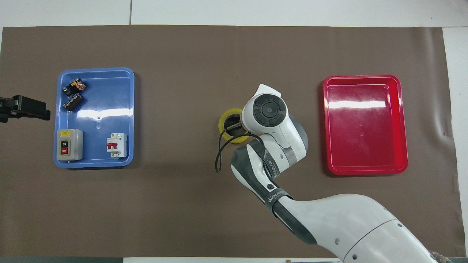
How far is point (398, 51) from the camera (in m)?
0.886
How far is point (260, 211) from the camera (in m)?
0.833
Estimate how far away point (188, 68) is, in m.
0.882
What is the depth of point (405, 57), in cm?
88.5
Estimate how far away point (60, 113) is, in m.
0.840
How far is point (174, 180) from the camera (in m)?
0.842
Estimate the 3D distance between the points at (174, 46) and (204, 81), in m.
0.168
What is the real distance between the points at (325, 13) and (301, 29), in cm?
11.2
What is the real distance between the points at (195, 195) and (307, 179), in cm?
38.0
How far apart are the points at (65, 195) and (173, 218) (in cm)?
36.8
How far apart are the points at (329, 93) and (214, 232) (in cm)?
60.6
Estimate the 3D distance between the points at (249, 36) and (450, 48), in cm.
71.5
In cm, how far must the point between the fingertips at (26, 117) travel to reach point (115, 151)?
28.3
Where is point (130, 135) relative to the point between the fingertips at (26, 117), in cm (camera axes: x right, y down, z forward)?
8.9, 4.3, 31.1
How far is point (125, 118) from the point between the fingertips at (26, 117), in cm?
33.1
